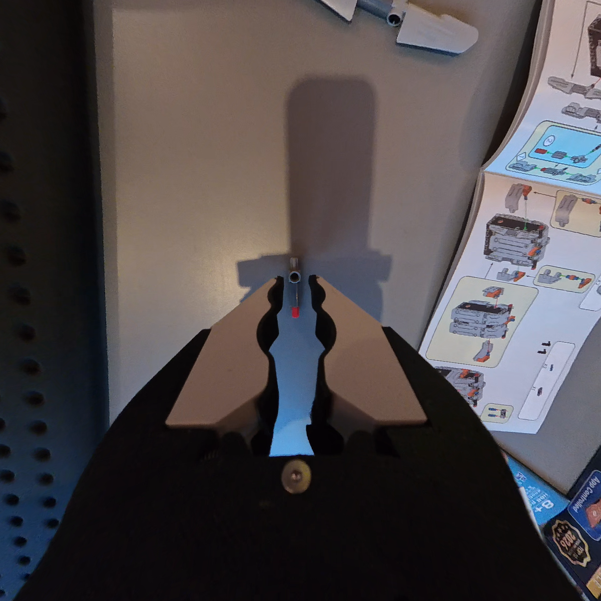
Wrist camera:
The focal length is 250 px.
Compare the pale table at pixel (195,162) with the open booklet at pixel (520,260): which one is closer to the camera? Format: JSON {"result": "pale table"}
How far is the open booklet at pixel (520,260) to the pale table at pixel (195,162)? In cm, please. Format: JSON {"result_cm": 20.7}
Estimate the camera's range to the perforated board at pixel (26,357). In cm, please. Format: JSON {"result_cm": 14.5}
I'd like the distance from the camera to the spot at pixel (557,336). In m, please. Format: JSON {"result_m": 0.187}
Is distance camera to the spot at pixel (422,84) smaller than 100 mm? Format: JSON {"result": false}
